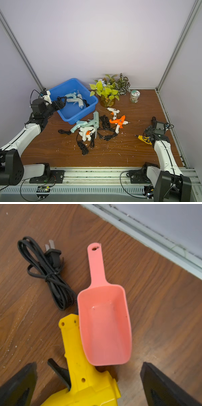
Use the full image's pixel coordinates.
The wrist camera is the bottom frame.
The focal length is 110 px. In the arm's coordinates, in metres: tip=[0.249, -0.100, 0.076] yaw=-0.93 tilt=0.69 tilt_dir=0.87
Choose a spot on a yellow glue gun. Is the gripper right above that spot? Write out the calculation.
Yellow glue gun: at (74, 352)
Where the gripper would land: (94, 360)
Offset right in the picture ≈ -0.023 m
Offset up in the picture ≈ 0.007 m
Picture right, in the arm's axes = (cos(yaw), sin(yaw)) = (cos(-0.93), sin(-0.93)) = (0.598, -0.802)
Picture up, in the arm's axes = (-sin(yaw), cos(yaw)) = (0.802, 0.598)
Move = offset right · picture right + offset up · picture up = -0.023 · (0.598, -0.802) + 0.007 · (0.802, 0.598) = (-0.008, 0.023) m
Goal = tip + move = (0.249, -0.100) + (-0.008, 0.023) = (0.241, -0.077) m
Distance to move = √((-0.008)² + 0.023²) = 0.024 m
Lined up (within 0.02 m)? 0.024 ≥ 0.02, so no
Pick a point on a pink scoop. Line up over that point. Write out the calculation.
Pink scoop: at (104, 326)
Where the gripper would land: (94, 360)
Offset right in the picture ≈ 0.012 m
Offset up in the picture ≈ 0.036 m
Picture right, in the arm's axes = (cos(yaw), sin(yaw)) = (cos(-0.93), sin(-0.93)) = (0.598, -0.802)
Picture up, in the arm's axes = (-sin(yaw), cos(yaw)) = (0.802, 0.598)
Move = offset right · picture right + offset up · picture up = 0.012 · (0.598, -0.802) + 0.036 · (0.802, 0.598) = (0.036, 0.012) m
Goal = tip + move = (0.249, -0.100) + (0.036, 0.012) = (0.285, -0.088) m
Distance to move = √(0.036² + 0.012²) = 0.038 m
Lined up to begin with (within 0.02 m)? 0.038 ≥ 0.02, so no
